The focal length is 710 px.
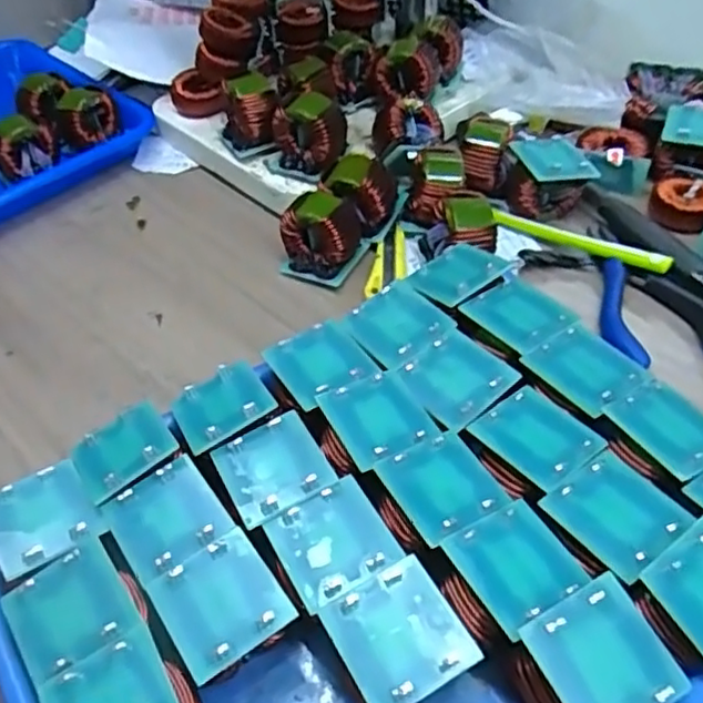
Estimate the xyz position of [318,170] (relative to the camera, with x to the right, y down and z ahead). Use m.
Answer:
(-0.023, -0.127, 0.501)

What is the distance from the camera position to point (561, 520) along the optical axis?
300mm

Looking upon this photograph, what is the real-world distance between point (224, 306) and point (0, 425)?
0.153 m

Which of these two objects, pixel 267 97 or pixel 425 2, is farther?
pixel 425 2

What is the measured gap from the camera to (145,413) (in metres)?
0.341

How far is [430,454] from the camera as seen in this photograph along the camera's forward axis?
0.323 metres

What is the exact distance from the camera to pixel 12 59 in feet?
2.184

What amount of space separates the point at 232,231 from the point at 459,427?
10.23 inches

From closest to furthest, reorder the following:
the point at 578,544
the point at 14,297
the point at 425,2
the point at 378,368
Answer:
the point at 578,544 < the point at 378,368 < the point at 14,297 < the point at 425,2

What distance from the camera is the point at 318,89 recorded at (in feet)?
1.637

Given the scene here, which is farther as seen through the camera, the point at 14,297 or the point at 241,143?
the point at 241,143

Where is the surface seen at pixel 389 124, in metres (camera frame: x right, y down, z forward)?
(0.026, -0.159, 0.503)

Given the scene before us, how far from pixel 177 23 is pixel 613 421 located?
0.529m

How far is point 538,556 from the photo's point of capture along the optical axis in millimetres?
287

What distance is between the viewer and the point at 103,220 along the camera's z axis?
20.96 inches

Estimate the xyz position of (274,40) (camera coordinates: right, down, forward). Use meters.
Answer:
(-0.064, -0.257, 0.591)

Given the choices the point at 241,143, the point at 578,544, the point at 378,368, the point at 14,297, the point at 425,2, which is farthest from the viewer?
the point at 425,2

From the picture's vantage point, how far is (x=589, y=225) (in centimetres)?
50.3

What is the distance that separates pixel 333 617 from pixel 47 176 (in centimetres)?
41.2

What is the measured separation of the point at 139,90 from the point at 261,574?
497 millimetres

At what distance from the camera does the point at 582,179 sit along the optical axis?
0.474 metres

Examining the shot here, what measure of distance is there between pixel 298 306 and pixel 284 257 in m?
0.045

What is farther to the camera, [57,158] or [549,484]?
[57,158]
